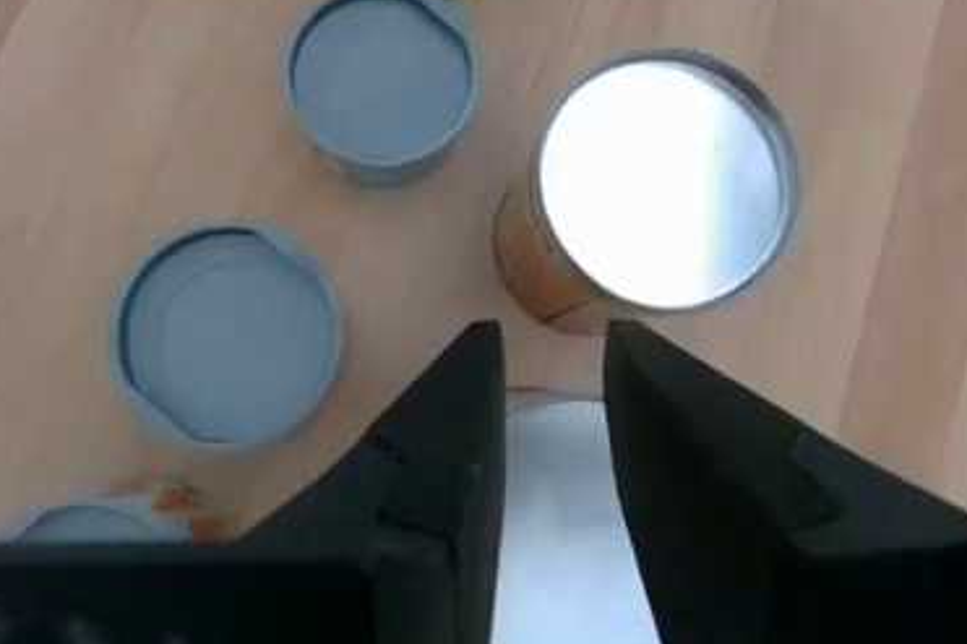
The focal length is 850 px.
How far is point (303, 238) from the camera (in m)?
0.30
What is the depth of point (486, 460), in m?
0.07
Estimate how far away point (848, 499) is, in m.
0.06
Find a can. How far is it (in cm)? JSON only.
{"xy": [650, 202], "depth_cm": 21.0}
